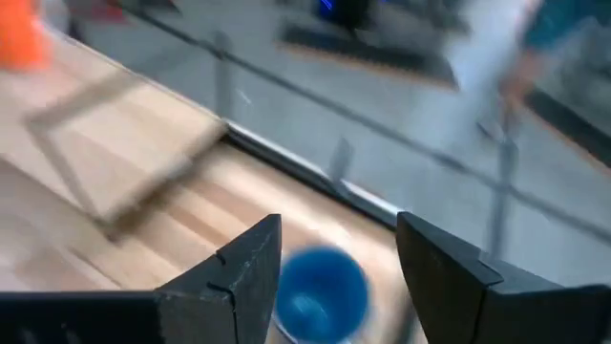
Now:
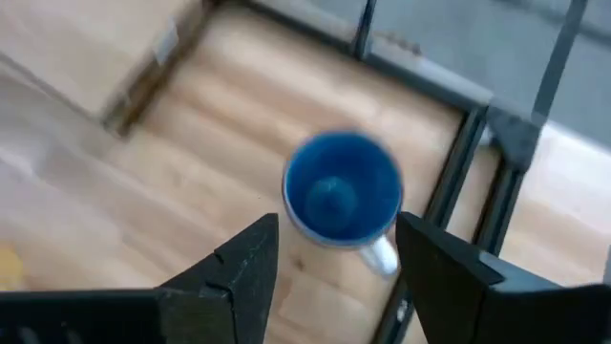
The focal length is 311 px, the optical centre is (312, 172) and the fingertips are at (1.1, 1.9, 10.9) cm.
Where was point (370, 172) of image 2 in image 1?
[344, 287]
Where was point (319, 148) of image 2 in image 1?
[301, 261]
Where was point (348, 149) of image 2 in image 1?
[325, 266]
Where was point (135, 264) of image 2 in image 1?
out of view
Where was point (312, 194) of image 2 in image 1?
[284, 313]
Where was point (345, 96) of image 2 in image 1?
[320, 223]
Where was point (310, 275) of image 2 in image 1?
out of view
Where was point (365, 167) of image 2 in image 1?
[339, 283]
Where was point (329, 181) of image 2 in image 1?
[302, 300]
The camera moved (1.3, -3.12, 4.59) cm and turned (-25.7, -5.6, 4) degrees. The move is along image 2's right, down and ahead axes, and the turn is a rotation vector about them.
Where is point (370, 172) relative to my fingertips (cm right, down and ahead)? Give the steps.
In image 1: (344, 287)
Lens distortion: small
Corrected for the turn = (344, 287) rotated by (25.7, 5.6, -4) degrees = (376, 140)
Parallax in y = 140 - 172 = -32 px
Pixels from centre = 140 - 172 = -32 px
Depth = (focal length · move down - pixels from centre · move ahead) / parallax = (311 · (-3.12) - (-32) · 4.59) / (-32) = (-970.32 - (-146.88)) / (-32) = -823.44 / (-32) = 25.7 cm
Right of the camera = (x - centre x) · depth / focal length = (370 - 312) · 25.7 / 311 = 4.8 cm
Down from the camera = (y - centre y) · depth / focal length = (172 - 172) · 25.7 / 311 = 0.0 cm
Offset = (right, down, depth) - fingertips = (4.8, 0.0, 25.7) - (1.1, 1.9, 10.9) = (3.7, -1.9, 14.8) cm
Between the fingers? no
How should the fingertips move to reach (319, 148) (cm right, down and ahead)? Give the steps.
In image 1: (301, 261)
Lens distortion: small
Corrected for the turn = (301, 261) rotated by (25.7, 5.6, -4) degrees = (333, 118)
Parallax in y = 118 - 148 = -30 px
Pixels from centre = 118 - 172 = -54 px
Depth = (focal length · move down - pixels from centre · move ahead) / parallax = (311 · (-3.12) - (-54) · 4.59) / (-30) = (-970.32 - (-247.86)) / (-30) = -722.46 / (-30) = 24.1 cm
Right of the camera = (x - centre x) · depth / focal length = (319 - 312) · 24.1 / 311 = 0.5 cm
Down from the camera = (y - centre y) · depth / focal length = (148 - 172) · 24.1 / 311 = -1.9 cm
Offset = (right, down, depth) - fingertips = (0.5, -1.9, 24.1) - (1.1, 1.9, 10.9) = (-0.6, -3.8, 13.2) cm
Between the fingers? no
